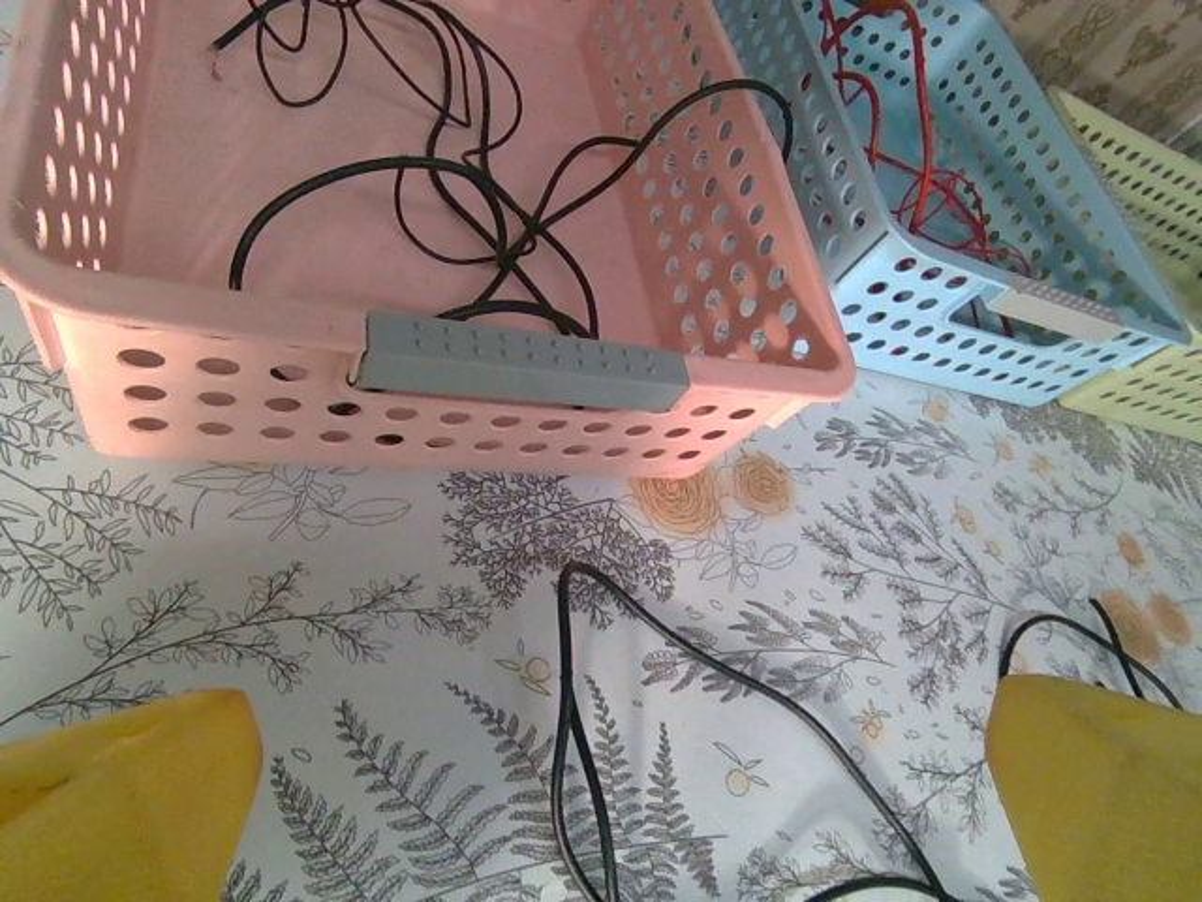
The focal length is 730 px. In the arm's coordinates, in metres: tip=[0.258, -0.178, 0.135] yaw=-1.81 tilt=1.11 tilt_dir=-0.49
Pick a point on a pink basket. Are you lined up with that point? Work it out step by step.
Pink basket: at (143, 139)
Where the gripper would land, going straight down: (405, 832)
Offset right in the image: about -0.120 m
Offset up in the image: about 0.197 m
Image right, in the arm's axes = (cos(yaw), sin(yaw)) = (cos(-1.81), sin(-1.81)) = (-0.237, -0.972)
Image up, in the arm's axes = (-sin(yaw), cos(yaw)) = (0.972, -0.237)
Move = offset right * image right + offset up * image up = -0.120 * (-0.237, -0.972) + 0.197 * (0.972, -0.237) = (0.220, 0.070) m
Target = tip + move = (0.258, -0.178) + (0.220, 0.070) = (0.478, -0.108) m
Length of the move = sqrt(0.220^2 + 0.070^2) = 0.231 m
Lined up (within 0.02 m)? 0.231 >= 0.02, so no
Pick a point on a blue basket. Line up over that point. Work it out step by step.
Blue basket: at (1095, 311)
Where the gripper would land, going straight down: (405, 832)
Offset right in the image: about 0.251 m
Offset up in the image: about 0.205 m
Image right, in the arm's axes = (cos(yaw), sin(yaw)) = (cos(-1.81), sin(-1.81)) = (-0.237, -0.972)
Image up, in the arm's axes = (-sin(yaw), cos(yaw)) = (0.972, -0.237)
Move = offset right * image right + offset up * image up = 0.251 * (-0.237, -0.972) + 0.205 * (0.972, -0.237) = (0.140, -0.293) m
Target = tip + move = (0.258, -0.178) + (0.140, -0.293) = (0.398, -0.471) m
Length of the move = sqrt(0.140^2 + (-0.293)^2) = 0.325 m
Lined up already (within 0.02 m)? 0.325 >= 0.02, so no
